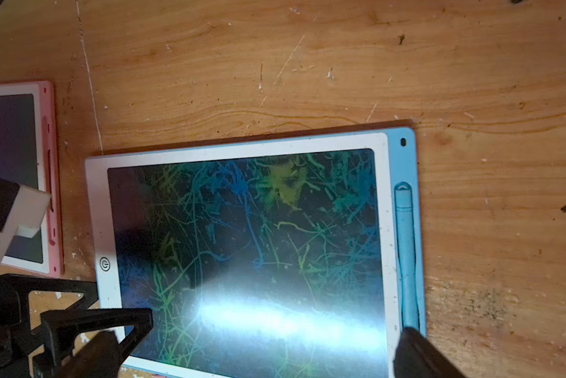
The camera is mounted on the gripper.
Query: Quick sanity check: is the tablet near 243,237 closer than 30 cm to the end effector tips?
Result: Yes
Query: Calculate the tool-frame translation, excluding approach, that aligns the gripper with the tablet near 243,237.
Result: Left: 1.4 cm, down: 7.0 cm
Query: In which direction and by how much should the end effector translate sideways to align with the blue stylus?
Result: Right: 8.9 cm
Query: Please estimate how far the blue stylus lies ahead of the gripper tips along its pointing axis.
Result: 11.2 cm
